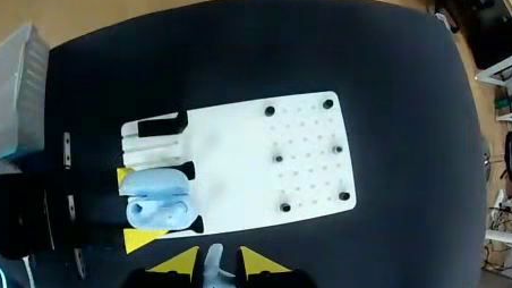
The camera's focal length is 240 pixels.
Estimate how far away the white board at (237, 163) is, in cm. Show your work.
Actual size ≈ 15.7 cm
Edge pixels: (228, 104), (248, 228)
Apparent size = √((248 - 228)² + (228 - 104)²) = 126 px
Distance = focal length · actual size / apparent size = 240 · 15.7 / 126 = 29.9 cm
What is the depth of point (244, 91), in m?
0.304
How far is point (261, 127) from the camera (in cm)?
29.5
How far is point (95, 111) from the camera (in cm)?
31.3
